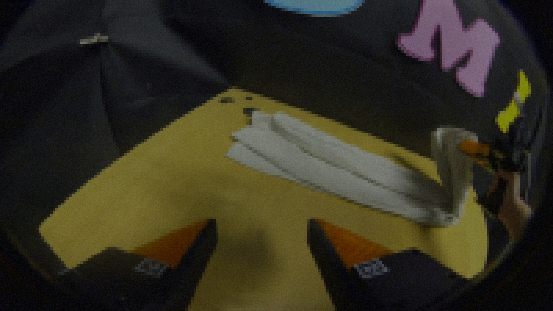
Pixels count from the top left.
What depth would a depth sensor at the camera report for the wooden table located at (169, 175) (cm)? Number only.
29.8
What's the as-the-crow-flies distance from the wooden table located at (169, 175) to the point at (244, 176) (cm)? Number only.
13.6
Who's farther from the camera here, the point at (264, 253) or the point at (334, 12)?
point at (334, 12)
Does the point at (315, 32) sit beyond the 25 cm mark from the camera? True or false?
true
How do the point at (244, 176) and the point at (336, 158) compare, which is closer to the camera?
point at (244, 176)
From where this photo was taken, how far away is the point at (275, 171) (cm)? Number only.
37.7
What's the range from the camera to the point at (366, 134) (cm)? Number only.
60.5
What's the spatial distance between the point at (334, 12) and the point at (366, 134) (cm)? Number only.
44.8
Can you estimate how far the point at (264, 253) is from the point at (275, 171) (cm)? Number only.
18.6
